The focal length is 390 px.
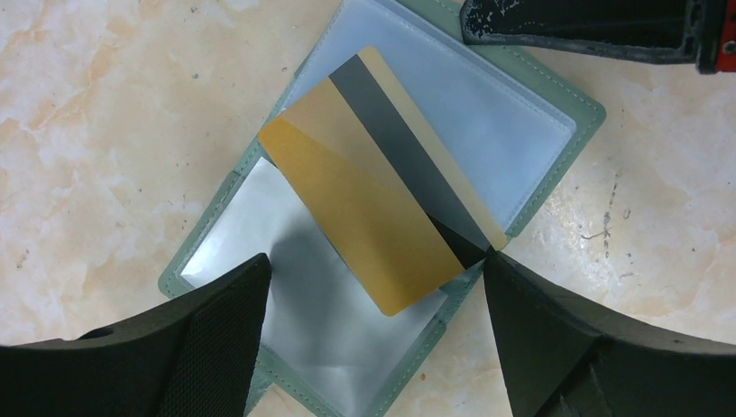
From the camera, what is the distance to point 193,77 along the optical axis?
157mm

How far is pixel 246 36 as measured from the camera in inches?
6.09

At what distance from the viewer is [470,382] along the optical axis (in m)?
0.156

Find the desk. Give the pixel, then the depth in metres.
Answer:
(100, 102), 0.160 metres

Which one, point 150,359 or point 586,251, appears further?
point 586,251

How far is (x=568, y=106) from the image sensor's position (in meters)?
0.146

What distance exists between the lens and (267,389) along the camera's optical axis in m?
0.161

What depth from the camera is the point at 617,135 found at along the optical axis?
0.147 meters

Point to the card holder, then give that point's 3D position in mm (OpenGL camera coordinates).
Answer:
[523, 129], at (59, 30, -146)

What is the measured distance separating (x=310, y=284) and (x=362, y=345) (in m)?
0.032

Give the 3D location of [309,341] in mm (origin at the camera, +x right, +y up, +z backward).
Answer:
(-24, -54, -159)

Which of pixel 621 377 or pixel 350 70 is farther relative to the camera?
pixel 350 70

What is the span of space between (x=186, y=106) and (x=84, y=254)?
0.247 ft

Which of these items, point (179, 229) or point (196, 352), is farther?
point (179, 229)

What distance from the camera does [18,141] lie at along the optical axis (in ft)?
0.537

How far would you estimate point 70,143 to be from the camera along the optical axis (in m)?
0.162

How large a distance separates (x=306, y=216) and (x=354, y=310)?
1.68 inches

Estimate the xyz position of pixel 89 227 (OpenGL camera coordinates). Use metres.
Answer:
(-0.115, -0.008, -0.163)

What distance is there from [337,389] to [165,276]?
85mm
